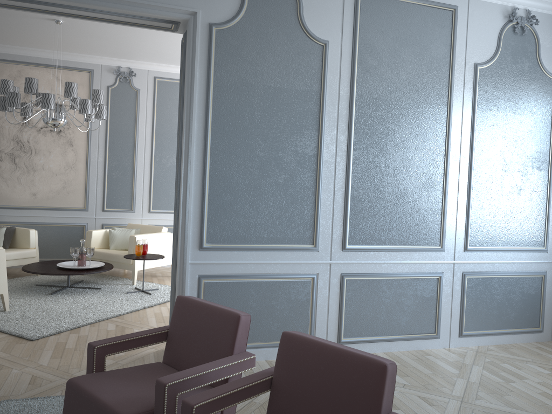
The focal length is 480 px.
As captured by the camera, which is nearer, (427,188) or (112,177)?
(427,188)

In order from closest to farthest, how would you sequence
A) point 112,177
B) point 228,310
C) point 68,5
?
point 228,310
point 68,5
point 112,177

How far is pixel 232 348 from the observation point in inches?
77.5

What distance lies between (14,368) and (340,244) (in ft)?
7.20

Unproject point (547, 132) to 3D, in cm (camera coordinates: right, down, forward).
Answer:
(221, -54, 388)

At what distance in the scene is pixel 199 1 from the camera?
2996 mm

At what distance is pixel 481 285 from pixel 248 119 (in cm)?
222

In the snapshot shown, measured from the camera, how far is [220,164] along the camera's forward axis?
3.07 meters

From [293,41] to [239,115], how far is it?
63 centimetres

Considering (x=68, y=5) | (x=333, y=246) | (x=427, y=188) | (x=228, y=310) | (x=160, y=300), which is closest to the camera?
(x=228, y=310)

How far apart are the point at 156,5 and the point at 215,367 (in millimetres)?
2180

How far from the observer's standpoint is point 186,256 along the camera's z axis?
119 inches

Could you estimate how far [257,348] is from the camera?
10.5 feet

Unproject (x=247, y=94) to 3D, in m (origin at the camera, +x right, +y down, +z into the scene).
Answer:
(-0.19, -0.68, 3.11)

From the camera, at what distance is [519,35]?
3.76m

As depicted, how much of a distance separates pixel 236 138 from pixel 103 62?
13.0 feet

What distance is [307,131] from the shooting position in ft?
10.6

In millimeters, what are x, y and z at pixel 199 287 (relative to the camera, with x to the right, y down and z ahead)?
(-488, 566, 3058)

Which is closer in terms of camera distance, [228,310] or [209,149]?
[228,310]

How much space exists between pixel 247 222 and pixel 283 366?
149cm

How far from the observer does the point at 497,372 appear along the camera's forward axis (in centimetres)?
320

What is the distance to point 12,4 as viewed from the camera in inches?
113

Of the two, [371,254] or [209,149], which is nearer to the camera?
[209,149]
